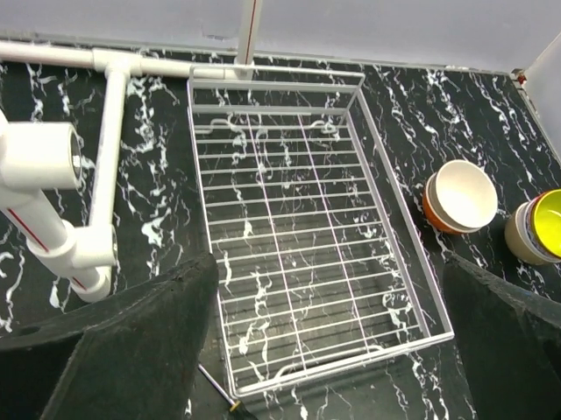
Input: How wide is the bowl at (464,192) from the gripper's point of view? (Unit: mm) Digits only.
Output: 116
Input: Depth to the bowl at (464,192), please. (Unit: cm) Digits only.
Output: 61.5
